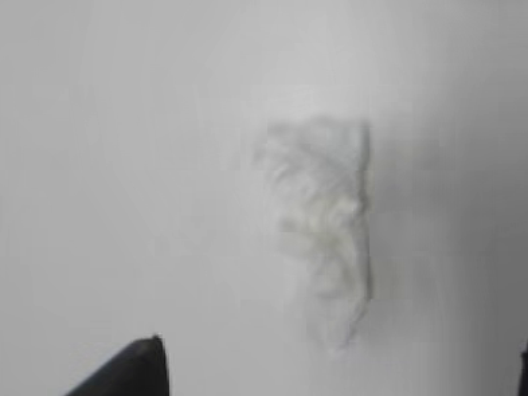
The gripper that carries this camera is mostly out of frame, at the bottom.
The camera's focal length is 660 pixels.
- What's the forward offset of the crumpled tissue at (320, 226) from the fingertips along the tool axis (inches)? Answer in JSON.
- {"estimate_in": 5.5}
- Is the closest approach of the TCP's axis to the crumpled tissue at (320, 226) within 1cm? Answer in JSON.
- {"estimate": false}
